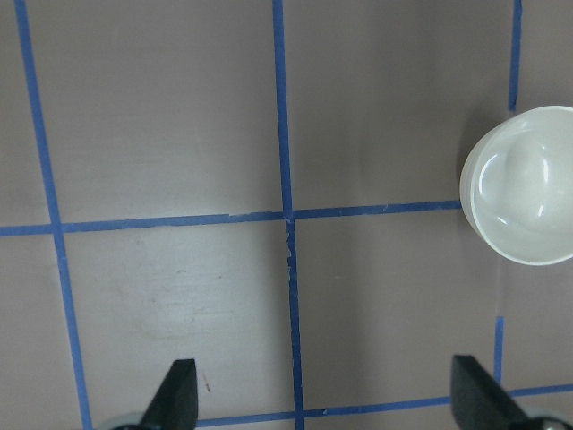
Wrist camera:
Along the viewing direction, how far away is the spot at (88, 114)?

roughly 408 mm

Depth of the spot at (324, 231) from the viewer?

roughly 448 mm

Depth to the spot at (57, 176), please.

roughly 417 mm

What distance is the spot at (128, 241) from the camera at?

roughly 435 mm

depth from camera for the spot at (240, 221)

roughly 440 mm

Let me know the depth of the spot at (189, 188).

roughly 429 mm

